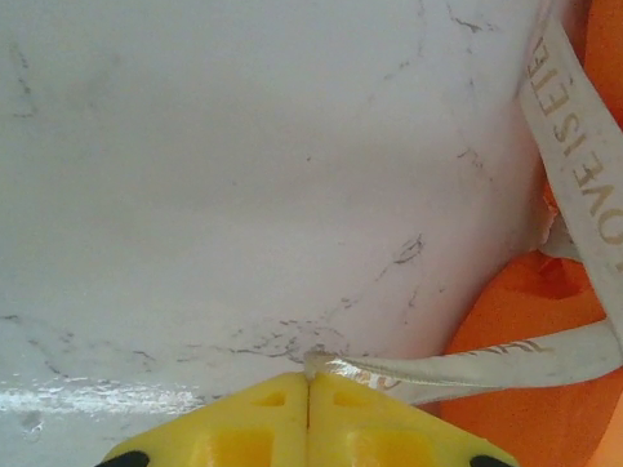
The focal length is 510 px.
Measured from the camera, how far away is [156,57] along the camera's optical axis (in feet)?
0.330

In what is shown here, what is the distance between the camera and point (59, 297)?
0.103 m

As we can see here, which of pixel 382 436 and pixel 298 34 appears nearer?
pixel 382 436

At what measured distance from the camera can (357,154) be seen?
0.140m

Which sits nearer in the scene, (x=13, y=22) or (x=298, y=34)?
(x=13, y=22)

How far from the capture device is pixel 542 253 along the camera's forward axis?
21.0cm

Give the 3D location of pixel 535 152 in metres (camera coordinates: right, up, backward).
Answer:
(0.086, 0.031, -0.194)

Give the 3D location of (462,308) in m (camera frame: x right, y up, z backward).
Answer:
(0.059, -0.030, -0.198)

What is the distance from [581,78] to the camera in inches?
6.44

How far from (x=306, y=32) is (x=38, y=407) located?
0.339 feet

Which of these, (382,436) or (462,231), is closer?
(382,436)

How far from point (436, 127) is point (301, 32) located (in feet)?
0.188

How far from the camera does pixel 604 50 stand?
174mm

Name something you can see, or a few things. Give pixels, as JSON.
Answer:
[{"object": "ribbon", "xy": [501, 361]}]

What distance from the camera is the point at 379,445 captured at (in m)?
0.071

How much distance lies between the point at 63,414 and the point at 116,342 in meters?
0.020

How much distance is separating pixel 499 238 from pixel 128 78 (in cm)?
15.1

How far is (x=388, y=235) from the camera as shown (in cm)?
15.8
